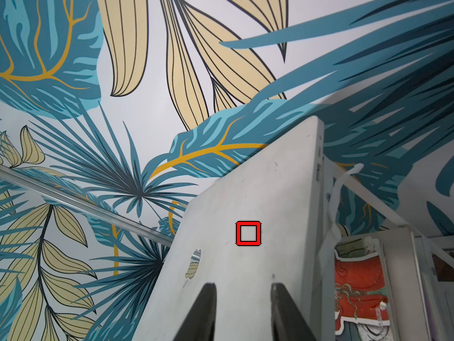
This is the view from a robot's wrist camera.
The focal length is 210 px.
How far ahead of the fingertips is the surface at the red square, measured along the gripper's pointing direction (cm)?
About 6.2 cm.
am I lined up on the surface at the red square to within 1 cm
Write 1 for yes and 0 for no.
0
